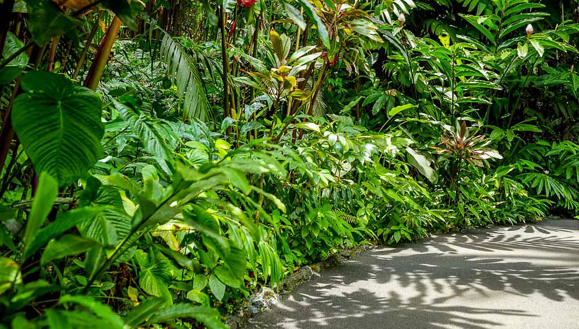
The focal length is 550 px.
> Depth ordering question: the gray rock at (299, 277) in front of the large heart-shaped leaf at (58, 125) relative to the camera?
(A) Yes
(B) No
B
> Depth ordering question: the surface at (124, 235) in front of the surface at (386, 211) relative to the camera?
(A) Yes
(B) No
A
> Depth ordering question: the surface at (352, 57) in front of the surface at (400, 208) relative to the camera?
(A) No
(B) Yes
B
> How far is the large heart-shaped leaf at (58, 125) away from the gray rock at (299, 277)?
(A) 19.2 feet
(B) 9.2 feet
B
